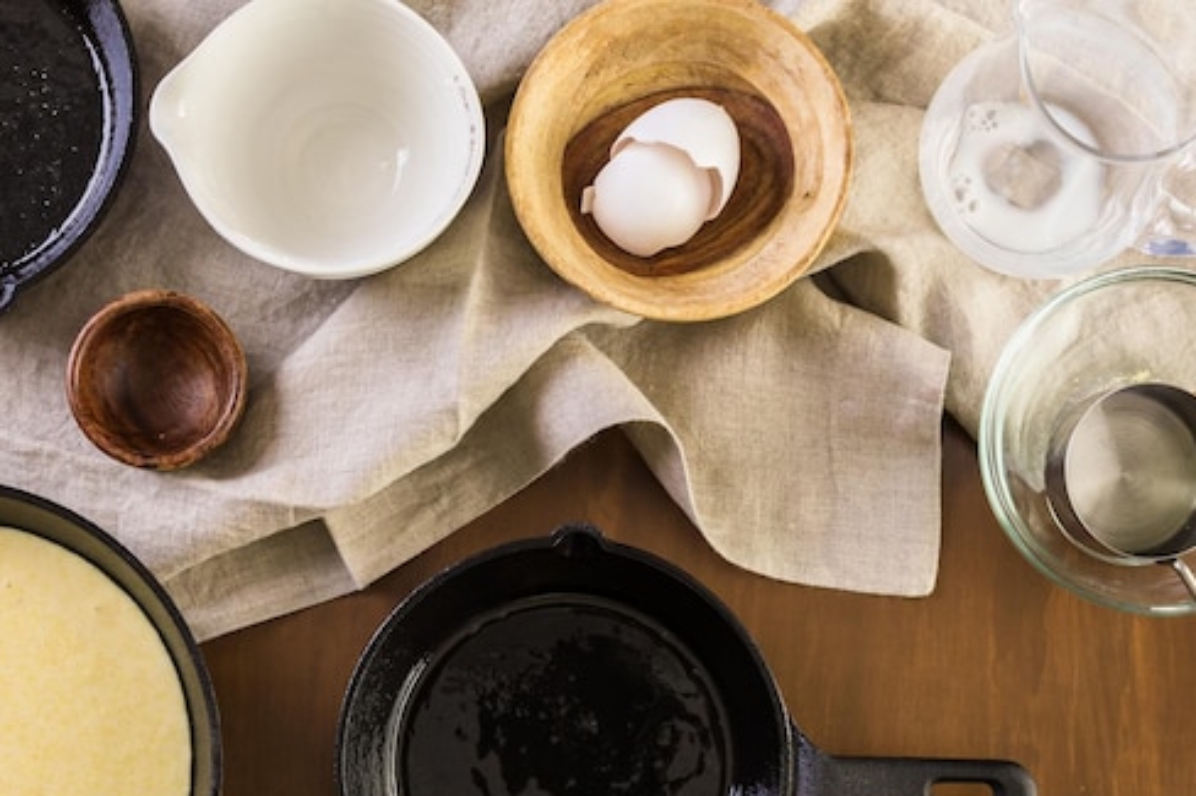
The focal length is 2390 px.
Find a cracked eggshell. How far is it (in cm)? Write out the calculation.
Position in the image: (692, 138)
Edges: (645, 111), (736, 170)
Apparent size = sqrt((736 - 645)^2 + (170 - 111)^2) = 108 px
Real size ≈ 3.9 cm
Distance = focal length * real size / apparent size = 2390 * 3.9 / 108 = 86.3 cm
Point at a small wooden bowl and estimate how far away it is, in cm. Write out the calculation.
Position in the image: (158, 380)
Edges: (69, 356), (243, 402)
Apparent size = sqrt((243 - 69)^2 + (402 - 356)^2) = 180 px
Real size ≈ 6.5 cm
Distance = focal length * real size / apparent size = 2390 * 6.5 / 180 = 86.3 cm
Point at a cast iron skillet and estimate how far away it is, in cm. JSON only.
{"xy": [591, 767], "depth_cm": 88.0}
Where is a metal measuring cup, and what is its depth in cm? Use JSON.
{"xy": [1165, 510], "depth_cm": 86.5}
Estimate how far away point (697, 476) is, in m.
0.880
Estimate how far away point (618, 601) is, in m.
0.895
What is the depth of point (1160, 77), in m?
0.876
